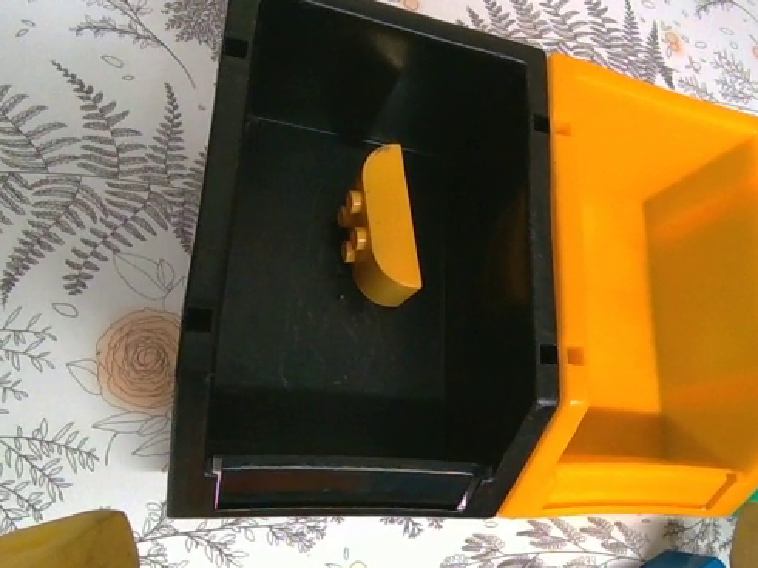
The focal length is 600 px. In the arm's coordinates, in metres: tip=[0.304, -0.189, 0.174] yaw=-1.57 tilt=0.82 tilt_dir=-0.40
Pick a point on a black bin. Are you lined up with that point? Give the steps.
Black bin: pixel (209, 252)
Spot straight below the gripper: (290, 512)
Error right in the image ≈ -0.035 m
Error up in the image ≈ 0.073 m
Image right, in the arm's axes = (cos(yaw), sin(yaw)) = (cos(-1.57), sin(-1.57)) = (0.001, -1.000)
Image up, in the arm's axes = (-sin(yaw), cos(yaw)) = (1.000, 0.001)
Move = error right × image right + error up × image up = -0.035 × (0.001, -1.000) + 0.073 × (1.000, 0.001) = (0.073, 0.035) m
Target = tip + move = (0.304, -0.189) + (0.073, 0.035) = (0.377, -0.154) m
Length of the move = √(0.073² + 0.035²) = 0.081 m
Lined up (within 0.02 m)? 0.081 ≥ 0.02, so no
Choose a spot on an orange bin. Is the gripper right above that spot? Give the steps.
Orange bin: pixel (649, 476)
Spot straight below the gripper: (290, 512)
Error right in the image ≈ 0.144 m
Error up in the image ≈ 0.011 m
Image right, in the arm's axes = (cos(yaw), sin(yaw)) = (cos(-1.57), sin(-1.57)) = (0.001, -1.000)
Image up, in the arm's axes = (-sin(yaw), cos(yaw)) = (1.000, 0.001)
Move = error right × image right + error up × image up = 0.144 × (0.001, -1.000) + 0.011 × (1.000, 0.001) = (0.011, -0.144) m
Target = tip + move = (0.304, -0.189) + (0.011, -0.144) = (0.315, -0.333) m
Length of the move = √(0.011² + (-0.144)²) = 0.144 m
Lined up (within 0.02 m)? 0.144 ≥ 0.02, so no
